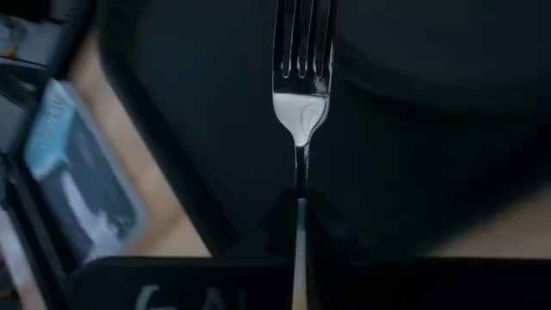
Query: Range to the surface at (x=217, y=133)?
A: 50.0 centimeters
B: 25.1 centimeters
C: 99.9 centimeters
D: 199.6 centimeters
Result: B
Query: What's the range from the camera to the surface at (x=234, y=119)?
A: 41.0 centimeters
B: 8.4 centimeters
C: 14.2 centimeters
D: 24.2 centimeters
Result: D
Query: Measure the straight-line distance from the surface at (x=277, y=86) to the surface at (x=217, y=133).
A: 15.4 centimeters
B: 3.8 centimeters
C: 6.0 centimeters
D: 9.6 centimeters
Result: A
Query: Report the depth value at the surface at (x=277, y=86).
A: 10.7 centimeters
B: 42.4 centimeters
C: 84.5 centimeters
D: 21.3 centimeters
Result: A
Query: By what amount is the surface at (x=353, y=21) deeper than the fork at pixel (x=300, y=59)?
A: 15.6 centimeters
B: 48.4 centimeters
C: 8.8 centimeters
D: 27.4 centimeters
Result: C
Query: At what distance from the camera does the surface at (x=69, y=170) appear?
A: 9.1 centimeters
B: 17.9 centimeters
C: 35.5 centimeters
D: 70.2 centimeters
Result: C
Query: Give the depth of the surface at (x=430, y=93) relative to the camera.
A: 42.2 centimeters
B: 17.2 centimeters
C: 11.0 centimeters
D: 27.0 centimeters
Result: B
